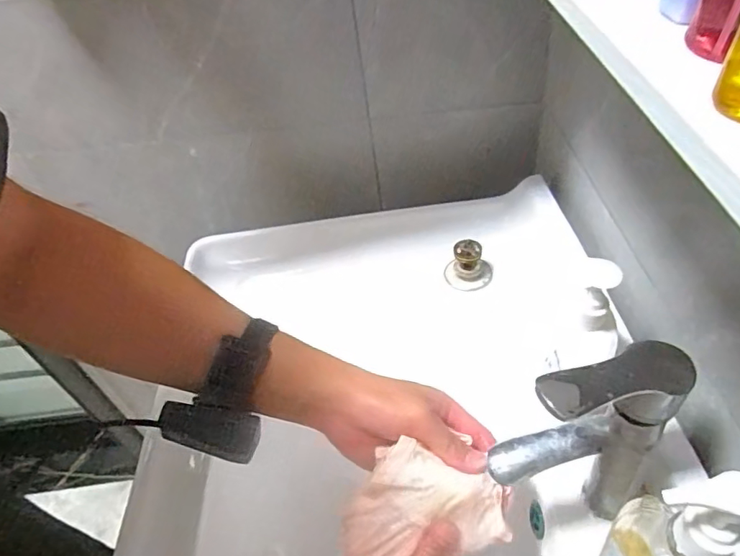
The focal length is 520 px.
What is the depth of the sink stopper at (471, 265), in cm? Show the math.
Edges: (468, 239), (468, 291)
Real span ≈ 6.4 cm
Span in the image = 291 - 239 = 52 px
Depth = focal length · real span / span in the image = 520 · 6.4 / 52 = 64.0 cm
